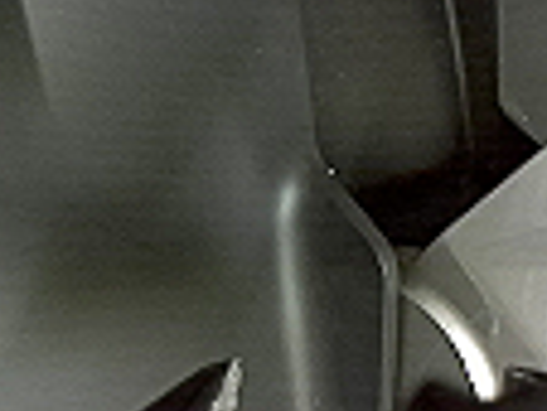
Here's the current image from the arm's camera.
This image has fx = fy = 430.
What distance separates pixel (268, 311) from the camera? 231 millimeters
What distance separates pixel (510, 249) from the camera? 188 millimeters
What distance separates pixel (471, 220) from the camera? 197 millimeters
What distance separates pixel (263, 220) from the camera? 220 millimeters
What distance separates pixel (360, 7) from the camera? 279 millimeters
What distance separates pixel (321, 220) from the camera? 223 millimeters
